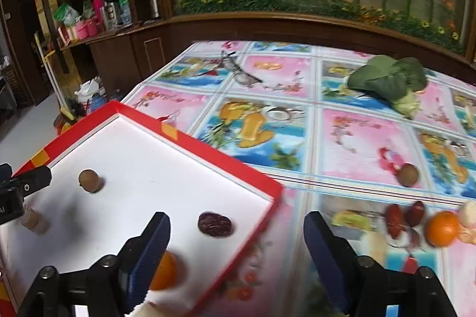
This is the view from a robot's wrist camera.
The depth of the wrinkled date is six inches.
